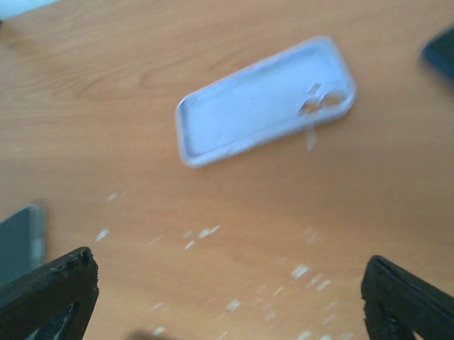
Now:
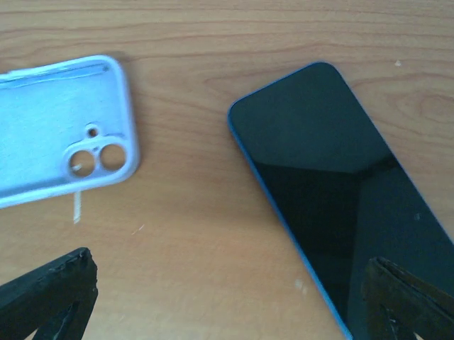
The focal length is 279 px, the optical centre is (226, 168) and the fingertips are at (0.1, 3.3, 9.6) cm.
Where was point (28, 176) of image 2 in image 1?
[274, 119]
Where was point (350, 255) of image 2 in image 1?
out of view
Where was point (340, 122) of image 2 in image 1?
out of view
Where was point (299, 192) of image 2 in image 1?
out of view
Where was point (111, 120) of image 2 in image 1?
[328, 76]
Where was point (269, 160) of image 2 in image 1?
out of view
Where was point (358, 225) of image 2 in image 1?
out of view
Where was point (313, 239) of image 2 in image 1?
out of view
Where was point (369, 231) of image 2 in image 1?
out of view
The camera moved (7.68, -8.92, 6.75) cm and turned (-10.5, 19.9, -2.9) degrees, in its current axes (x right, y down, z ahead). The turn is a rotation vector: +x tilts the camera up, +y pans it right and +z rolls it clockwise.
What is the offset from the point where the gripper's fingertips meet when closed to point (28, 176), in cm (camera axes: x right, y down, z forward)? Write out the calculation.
In image 1: (274, 119)
Lens distortion: small
Corrected for the turn = (274, 119) rotated by (10.5, -19.9, 2.9) degrees = (180, 64)
Parallax in x = 180 - 28 = 152 px
Pixels from centre = 180 - 226 = -46 px
Depth = (focal length · move right - pixels from centre · move ahead) / parallax = (279 · 7.68 - (-46) · 6.75) / 152 = (2142.72 - (-310.5)) / 152 = 2453.22 / 152 = 16.1 cm
Right of the camera ≈ -11.6 cm
Down from the camera ≈ 0.4 cm
From the fingertips = (right, down, depth) - fingertips = (-11.6, 0.4, 16.1) - (0.1, 3.3, 9.6) = (-11.7, -2.9, 6.5) cm
Between the fingers? no
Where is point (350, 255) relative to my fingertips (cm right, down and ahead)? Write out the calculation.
In image 1: out of view, so can't triangulate
Depth ≈ 14.1 cm
Right of the camera = (x - centre x) · depth / focal length = (350 - 226) · 14.1 / 279 = 6.3 cm
Down from the camera = (y - centre y) · depth / focal length = (255 - 168) · 14.1 / 279 = 4.4 cm
From the fingertips = (right, down, depth) - fingertips = (6.3, 4.4, 14.1) - (0.1, 3.3, 9.6) = (6.2, 1.1, 4.5) cm
Between the fingers? no
